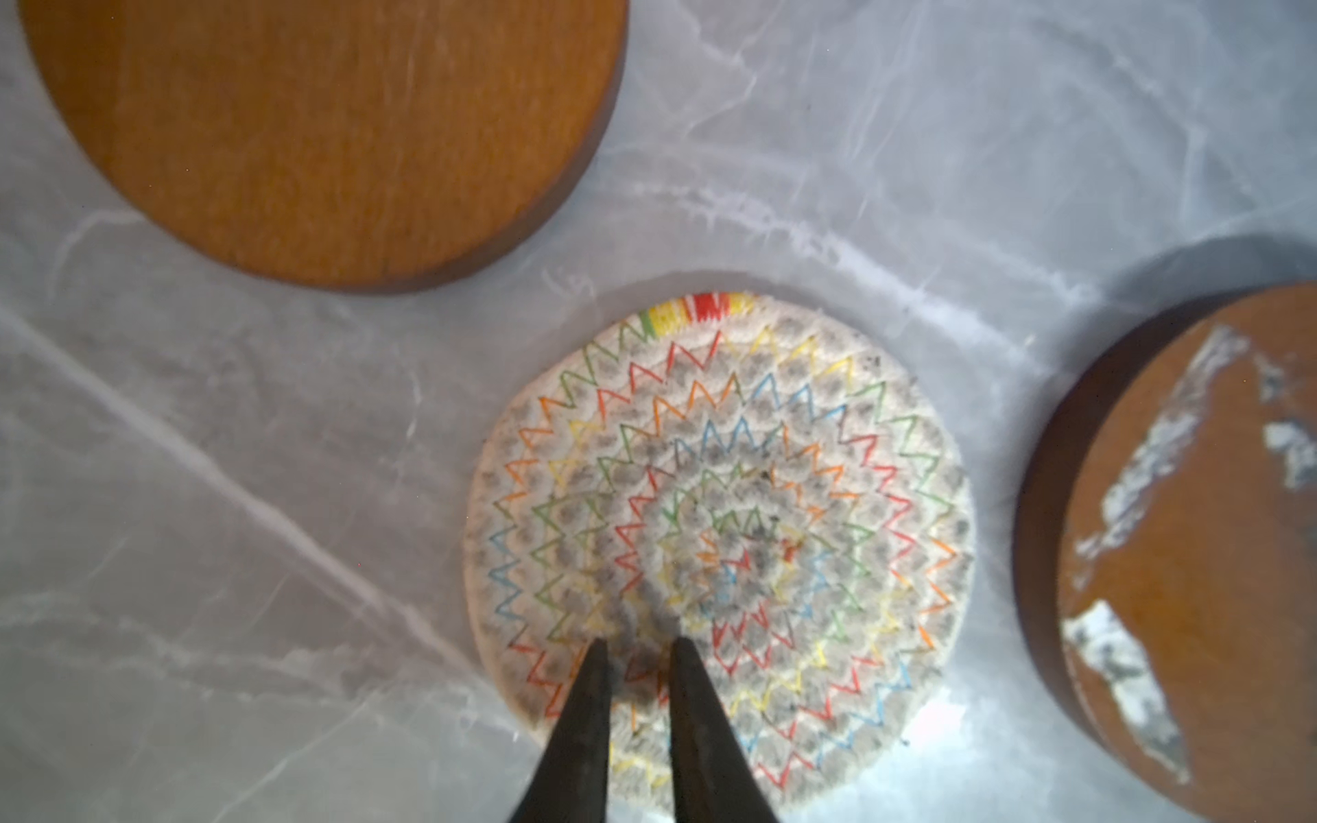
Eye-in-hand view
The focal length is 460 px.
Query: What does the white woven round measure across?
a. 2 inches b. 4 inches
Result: b
